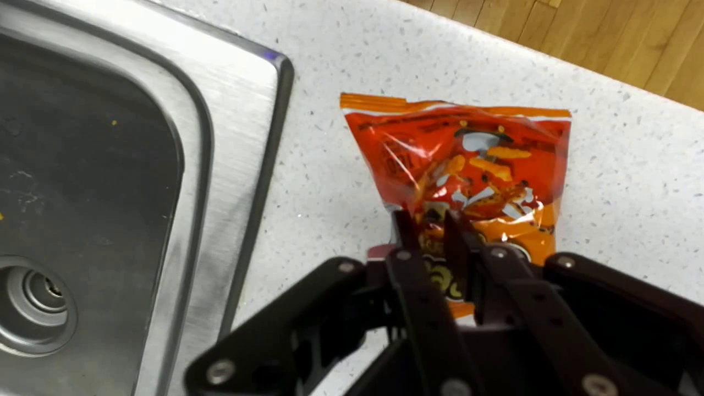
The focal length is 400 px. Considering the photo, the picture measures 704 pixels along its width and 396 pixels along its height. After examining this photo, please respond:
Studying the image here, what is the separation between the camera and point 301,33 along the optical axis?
8.04 inches

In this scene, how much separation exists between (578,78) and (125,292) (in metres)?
0.421

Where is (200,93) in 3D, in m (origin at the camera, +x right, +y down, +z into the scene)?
(-0.081, -0.056, 0.213)

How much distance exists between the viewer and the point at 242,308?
0.256 meters

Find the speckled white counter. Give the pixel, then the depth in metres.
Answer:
(313, 165), 0.225 metres

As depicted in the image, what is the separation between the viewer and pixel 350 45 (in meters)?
0.205

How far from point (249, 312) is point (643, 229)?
24.2cm

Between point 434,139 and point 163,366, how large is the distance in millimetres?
230

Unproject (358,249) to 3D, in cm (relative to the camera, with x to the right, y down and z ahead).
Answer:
(0.2, 3.0, 23.9)

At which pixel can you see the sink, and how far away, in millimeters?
(236, 126), 217 millimeters

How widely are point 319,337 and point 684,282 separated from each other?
0.807 ft

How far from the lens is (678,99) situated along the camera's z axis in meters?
1.092

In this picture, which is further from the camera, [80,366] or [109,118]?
[80,366]

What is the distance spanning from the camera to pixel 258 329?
95 millimetres

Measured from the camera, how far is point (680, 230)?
23.5cm

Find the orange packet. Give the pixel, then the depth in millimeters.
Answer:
[484, 175], 171 millimeters

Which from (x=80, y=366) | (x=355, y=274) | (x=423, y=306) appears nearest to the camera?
(x=423, y=306)

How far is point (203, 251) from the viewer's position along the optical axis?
0.240 m

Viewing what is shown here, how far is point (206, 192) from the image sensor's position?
9.04 inches

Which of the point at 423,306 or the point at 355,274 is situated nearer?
the point at 423,306
